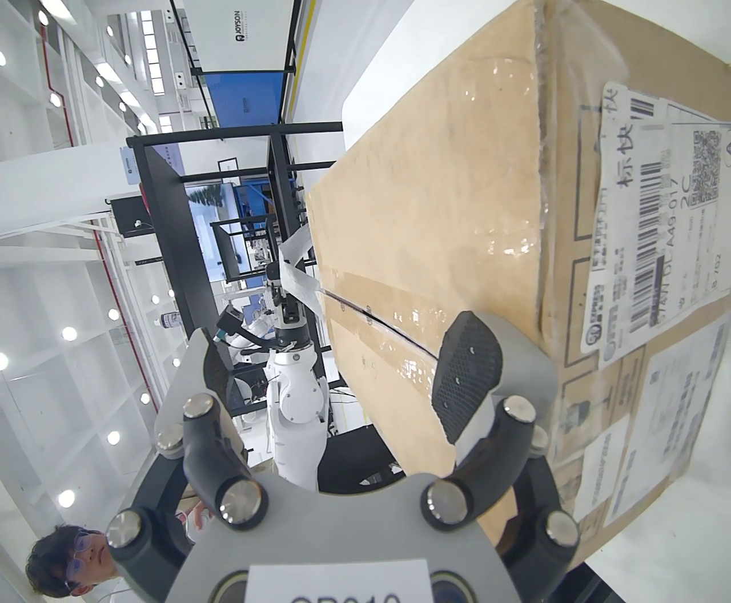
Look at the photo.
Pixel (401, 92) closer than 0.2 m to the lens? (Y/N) N
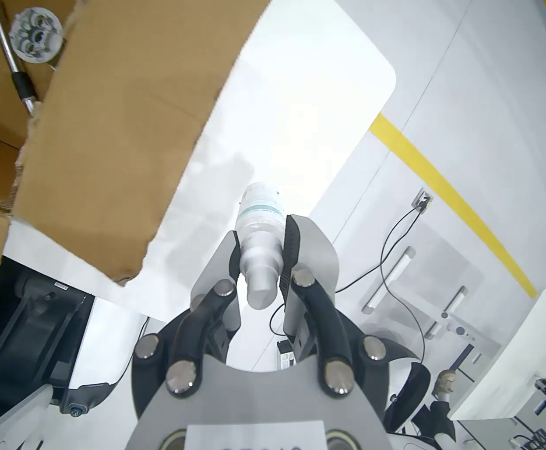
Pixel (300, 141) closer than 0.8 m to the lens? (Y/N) Y
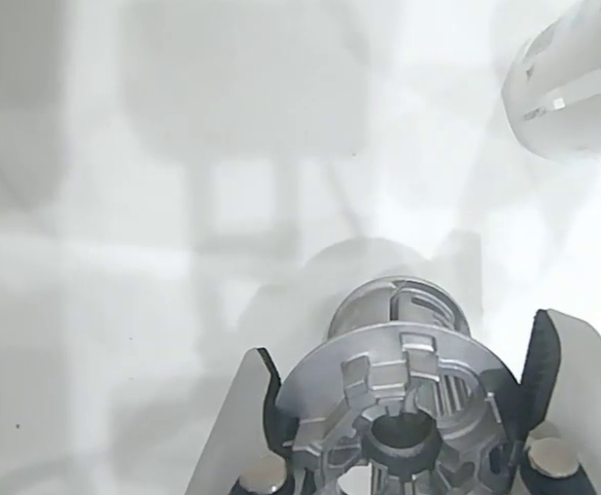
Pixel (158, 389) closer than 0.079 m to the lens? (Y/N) N
